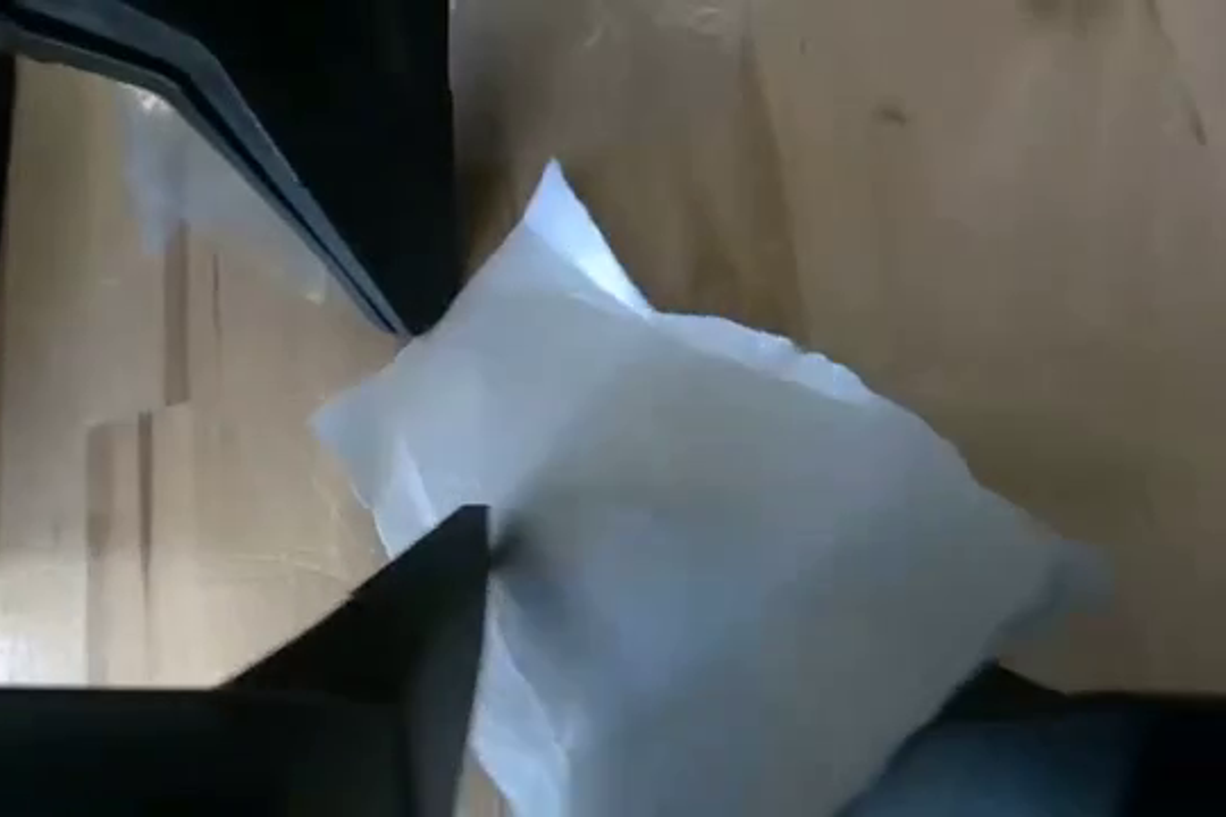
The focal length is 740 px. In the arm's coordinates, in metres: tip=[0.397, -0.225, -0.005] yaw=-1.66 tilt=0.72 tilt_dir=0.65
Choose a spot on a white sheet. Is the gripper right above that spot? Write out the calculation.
White sheet: at (734, 545)
Going straight down, the gripper lands at: (579, 542)
Error right in the image ≈ 0.026 m
Error up in the image ≈ -0.001 m
Image right, in the arm's axes = (cos(yaw), sin(yaw)) = (cos(-1.66), sin(-1.66)) = (-0.089, -0.996)
Image up, in the arm's axes = (-sin(yaw), cos(yaw)) = (0.996, -0.089)
Move = error right · image right + error up · image up = 0.026 · (-0.089, -0.996) + (-0.001) · (0.996, -0.089) = (-0.003, -0.026) m
Target = tip + move = (0.397, -0.225) + (-0.003, -0.026) = (0.394, -0.251) m
Length of the move = √((-0.003)² + (-0.026)²) = 0.026 m
Lined up (within 0.02 m)? 0.026 ≥ 0.02, so no
